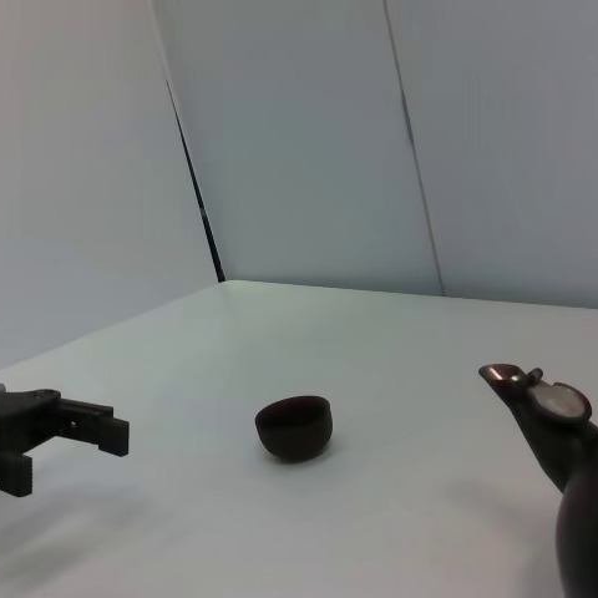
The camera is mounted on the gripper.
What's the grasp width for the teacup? 1.9 inches
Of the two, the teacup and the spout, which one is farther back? the teacup
